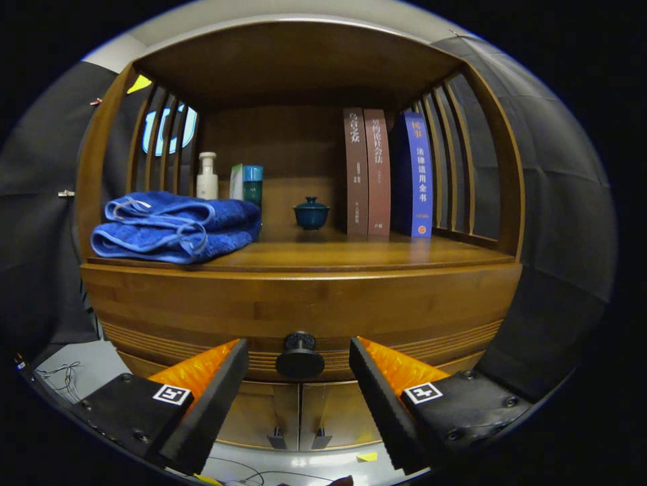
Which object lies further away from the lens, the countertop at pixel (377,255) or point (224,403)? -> It's the countertop at pixel (377,255).
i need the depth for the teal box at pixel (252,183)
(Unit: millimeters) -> About 380 millimeters from the camera.
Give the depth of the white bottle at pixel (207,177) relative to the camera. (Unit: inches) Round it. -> Close to 14 inches.
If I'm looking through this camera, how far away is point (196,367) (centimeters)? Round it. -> I'd estimate 9 centimeters.
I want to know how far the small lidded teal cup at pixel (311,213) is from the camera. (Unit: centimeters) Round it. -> Roughly 40 centimeters from the viewpoint.
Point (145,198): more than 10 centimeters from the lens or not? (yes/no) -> yes
